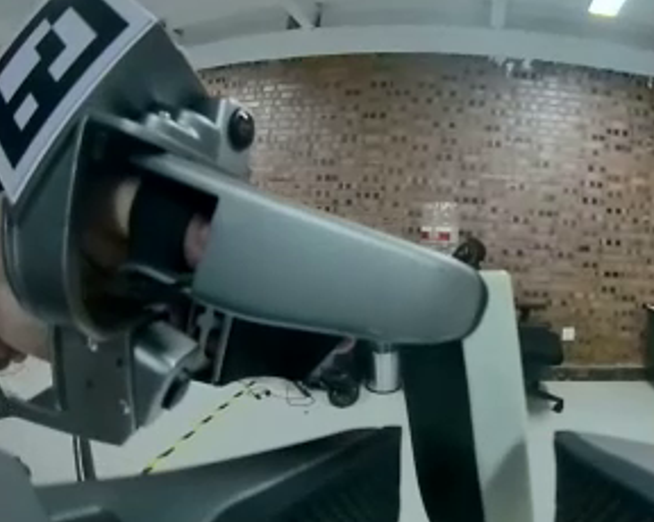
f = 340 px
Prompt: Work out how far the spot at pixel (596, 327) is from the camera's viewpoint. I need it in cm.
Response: The depth is 197.1 cm.

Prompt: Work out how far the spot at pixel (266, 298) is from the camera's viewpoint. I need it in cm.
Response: The depth is 10.8 cm.

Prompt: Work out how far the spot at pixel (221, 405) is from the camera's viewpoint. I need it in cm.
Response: The depth is 228.1 cm.

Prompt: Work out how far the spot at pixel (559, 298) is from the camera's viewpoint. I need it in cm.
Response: The depth is 207.4 cm.

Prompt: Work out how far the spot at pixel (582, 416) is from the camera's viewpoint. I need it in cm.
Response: The depth is 159.3 cm.

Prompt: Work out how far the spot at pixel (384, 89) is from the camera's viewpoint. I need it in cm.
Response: The depth is 250.3 cm.

